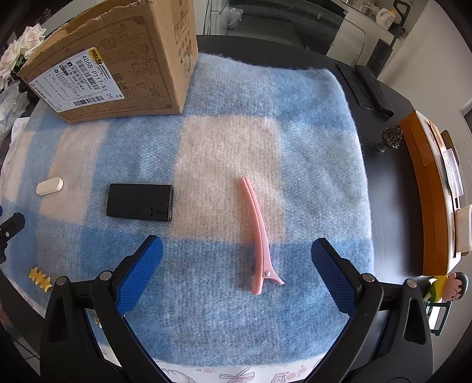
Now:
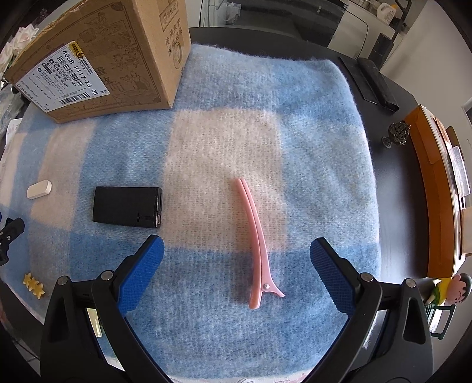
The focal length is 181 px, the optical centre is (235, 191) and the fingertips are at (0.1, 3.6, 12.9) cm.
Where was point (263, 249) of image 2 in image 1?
[264, 240]
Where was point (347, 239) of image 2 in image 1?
[341, 234]
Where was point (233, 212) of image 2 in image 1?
[238, 207]
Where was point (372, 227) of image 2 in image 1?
[364, 223]
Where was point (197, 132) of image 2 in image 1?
[205, 136]
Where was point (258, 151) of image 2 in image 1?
[260, 154]
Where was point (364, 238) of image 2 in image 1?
[356, 233]
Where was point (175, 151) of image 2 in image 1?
[185, 153]
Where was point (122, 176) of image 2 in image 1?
[135, 174]
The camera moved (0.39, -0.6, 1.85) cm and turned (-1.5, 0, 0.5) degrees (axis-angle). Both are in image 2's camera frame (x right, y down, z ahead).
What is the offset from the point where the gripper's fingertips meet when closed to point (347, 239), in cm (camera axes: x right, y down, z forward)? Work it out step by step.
In image 1: (341, 234)
Lens distortion: too large to triangulate
Depth ≈ 13.8 cm
Right of the camera ≈ 10.3 cm
Down from the camera ≈ 4.4 cm
From the fingertips = (right, down, depth) - fingertips = (10.3, 4.4, 13.8) - (0.1, 3.6, 12.9) = (10.2, 0.8, 0.9) cm
Is that point where the fingertips would close? no
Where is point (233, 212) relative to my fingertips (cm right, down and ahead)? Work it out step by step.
In image 1: (238, 207)
Lens distortion: small
With the camera's turn undone = (238, 207) rotated by (1.5, 0, -0.5) degrees = (238, 202)
Disparity in y = 202 - 212 = -10 px
Pixels from centre = 202 - 191 = 11 px
Depth = (focal length × move down - pixels from centre × move ahead) / disparity = (181 × (-0.6) - 11 × 1.85) / (-10) = (-108.6 - 20.35) / (-10) = -128.95 / (-10) = 12.9 cm
Right of the camera = (x - centre x) × depth / focal length = (233 - 235) × 12.9 / 181 = -0.1 cm
Down from the camera = (y - centre y) × depth / focal length = (212 - 191) × 12.9 / 181 = 1.5 cm
From the fingertips = (right, down, depth) - fingertips = (-0.1, 1.5, 12.9) - (0.1, 3.6, 12.9) = (-0.2, -2.1, 0.0) cm
Is that point where the fingertips would close? no
